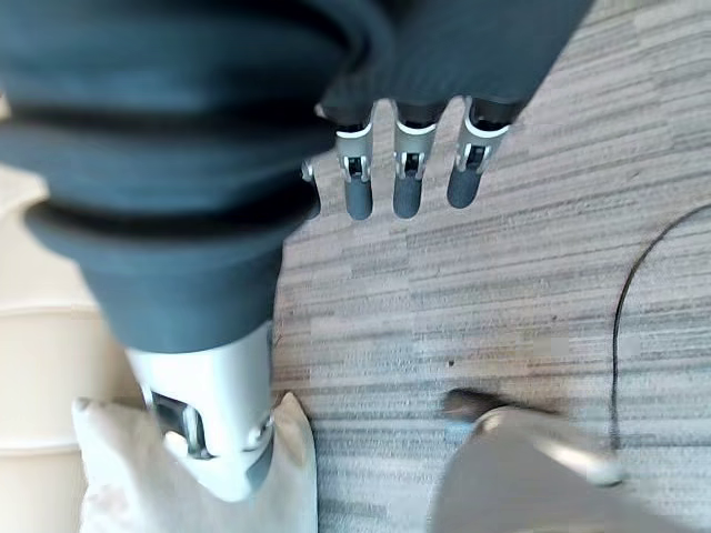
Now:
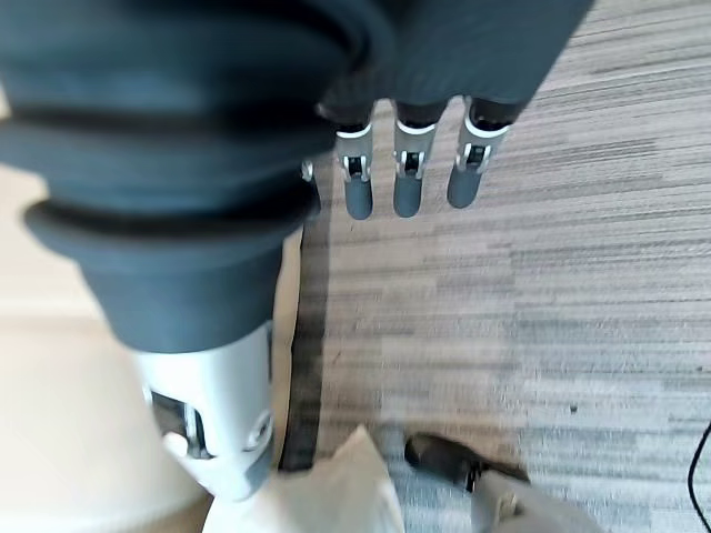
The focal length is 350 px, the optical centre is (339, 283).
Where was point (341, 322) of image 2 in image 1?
[282, 310]
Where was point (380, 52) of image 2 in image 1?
on the gripper
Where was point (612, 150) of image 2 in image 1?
hidden
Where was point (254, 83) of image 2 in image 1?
on the gripper
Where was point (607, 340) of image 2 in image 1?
[478, 302]
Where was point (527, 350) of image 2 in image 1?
[416, 317]
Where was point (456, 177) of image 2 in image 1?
on the gripper
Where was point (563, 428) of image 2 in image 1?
[443, 379]
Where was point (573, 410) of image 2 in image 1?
[451, 363]
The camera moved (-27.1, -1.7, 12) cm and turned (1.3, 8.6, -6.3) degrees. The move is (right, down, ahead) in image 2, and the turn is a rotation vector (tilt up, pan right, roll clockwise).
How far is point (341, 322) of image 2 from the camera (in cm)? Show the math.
Match in image 1: (282, 310)
Lens distortion: small
Corrected for the turn = (282, 310) rotated by (-1.3, -8.6, 6.3) degrees = (223, 310)
Shift in x = 223 - 341 = -118 px
Pixels from centre = 223 - 339 = -116 px
Depth = (focal length · move right - pixels from centre · move ahead) / shift = (350 · (-27.1) - (-116) · 12) / (-118) = (-9485 - (-1392)) / (-118) = -8093 / (-118) = 68.6 cm
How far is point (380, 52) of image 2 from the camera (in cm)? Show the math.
Match in image 1: it moves with the camera, so can't triangulate
Depth by eye ≈ 6.3 cm
